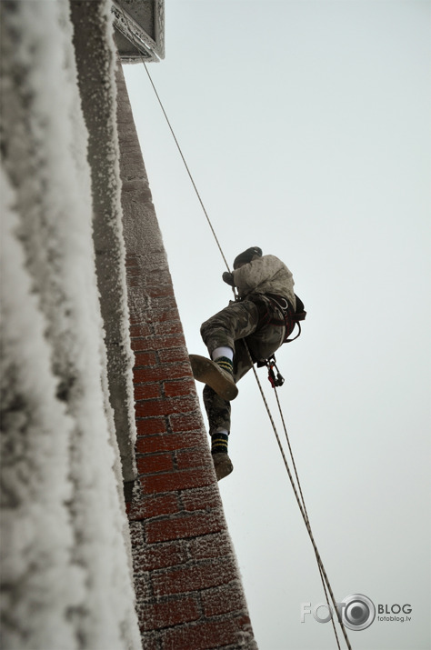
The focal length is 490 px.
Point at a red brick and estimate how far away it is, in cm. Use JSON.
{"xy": [194, 576], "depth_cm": 138.6}
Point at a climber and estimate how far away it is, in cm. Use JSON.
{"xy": [239, 328], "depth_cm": 258.4}
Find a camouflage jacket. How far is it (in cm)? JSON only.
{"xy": [265, 278], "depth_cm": 297.4}
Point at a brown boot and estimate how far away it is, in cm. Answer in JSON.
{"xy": [214, 376], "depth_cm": 219.1}
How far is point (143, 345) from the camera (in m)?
1.79
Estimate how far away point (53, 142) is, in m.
0.78
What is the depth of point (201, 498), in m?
1.49
